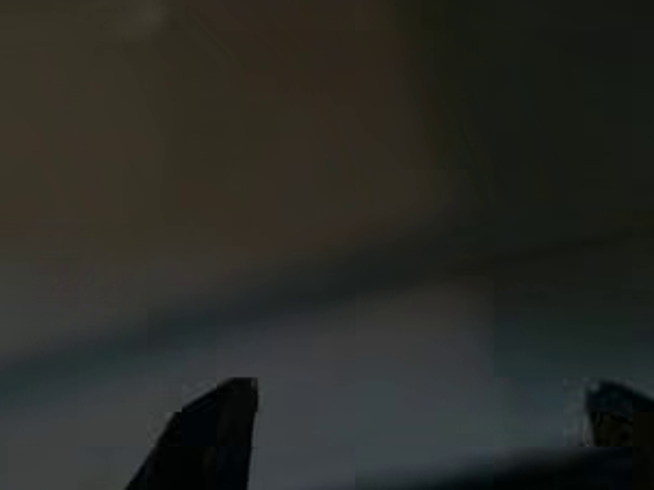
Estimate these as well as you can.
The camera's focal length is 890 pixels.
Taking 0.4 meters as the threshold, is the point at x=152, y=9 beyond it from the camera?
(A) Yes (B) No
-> A
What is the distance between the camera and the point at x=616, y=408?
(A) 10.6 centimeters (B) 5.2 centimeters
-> A
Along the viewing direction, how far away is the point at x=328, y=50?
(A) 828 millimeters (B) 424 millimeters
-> A
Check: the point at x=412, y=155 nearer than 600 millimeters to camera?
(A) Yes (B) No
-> B
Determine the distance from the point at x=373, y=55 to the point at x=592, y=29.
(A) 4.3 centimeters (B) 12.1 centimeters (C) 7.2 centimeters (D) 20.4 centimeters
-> D
